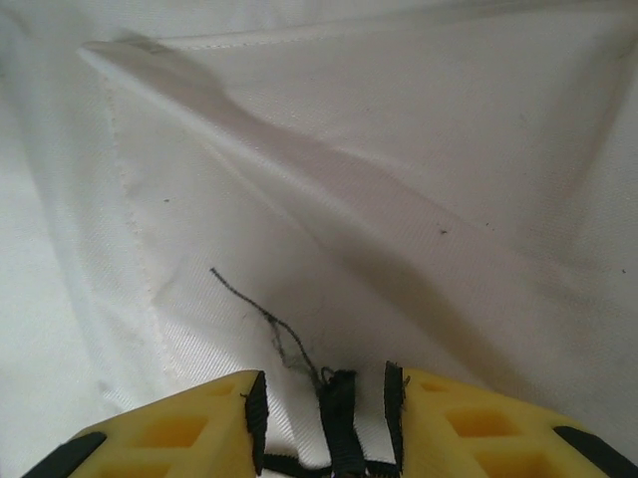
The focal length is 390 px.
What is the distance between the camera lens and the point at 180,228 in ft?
0.366

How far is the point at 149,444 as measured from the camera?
2.51 inches

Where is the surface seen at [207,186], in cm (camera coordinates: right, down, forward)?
(-3.2, -1.4, 10.8)

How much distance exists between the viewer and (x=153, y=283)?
0.387 feet

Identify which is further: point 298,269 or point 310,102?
point 298,269

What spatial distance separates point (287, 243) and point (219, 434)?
0.057m

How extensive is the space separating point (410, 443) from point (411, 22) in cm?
9.5

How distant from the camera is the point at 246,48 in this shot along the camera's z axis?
10.0 centimetres

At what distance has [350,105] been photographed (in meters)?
0.099

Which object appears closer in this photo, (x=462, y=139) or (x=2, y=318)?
(x=462, y=139)

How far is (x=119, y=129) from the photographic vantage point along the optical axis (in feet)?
0.363

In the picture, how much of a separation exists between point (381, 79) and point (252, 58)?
3.4cm

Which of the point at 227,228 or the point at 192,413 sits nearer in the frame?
the point at 192,413

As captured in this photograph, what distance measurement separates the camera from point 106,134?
112 millimetres

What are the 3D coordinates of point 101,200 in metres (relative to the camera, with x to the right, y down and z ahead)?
(-0.067, -0.011, 0.117)

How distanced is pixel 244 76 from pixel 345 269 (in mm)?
63

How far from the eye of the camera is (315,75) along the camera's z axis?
0.100 metres

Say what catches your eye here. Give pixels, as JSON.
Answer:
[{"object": "backpack", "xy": [419, 179]}, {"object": "thin loose thread", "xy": [272, 320]}]
